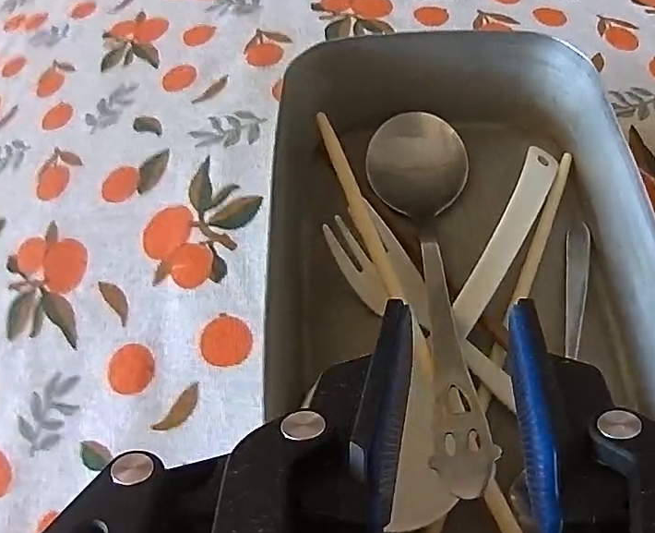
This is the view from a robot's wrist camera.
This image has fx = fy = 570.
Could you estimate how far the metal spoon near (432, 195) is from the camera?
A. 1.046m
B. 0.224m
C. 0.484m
B
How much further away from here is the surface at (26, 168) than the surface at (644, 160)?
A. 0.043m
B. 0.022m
A
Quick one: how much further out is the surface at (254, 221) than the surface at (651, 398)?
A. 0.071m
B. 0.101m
A
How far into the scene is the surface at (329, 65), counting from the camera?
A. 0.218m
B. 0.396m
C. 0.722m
A
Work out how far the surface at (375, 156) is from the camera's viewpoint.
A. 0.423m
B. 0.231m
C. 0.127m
B
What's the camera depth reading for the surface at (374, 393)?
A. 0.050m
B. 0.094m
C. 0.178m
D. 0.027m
B
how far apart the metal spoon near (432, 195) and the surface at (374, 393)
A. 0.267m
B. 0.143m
B
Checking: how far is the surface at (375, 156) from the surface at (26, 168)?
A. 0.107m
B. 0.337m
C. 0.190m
C
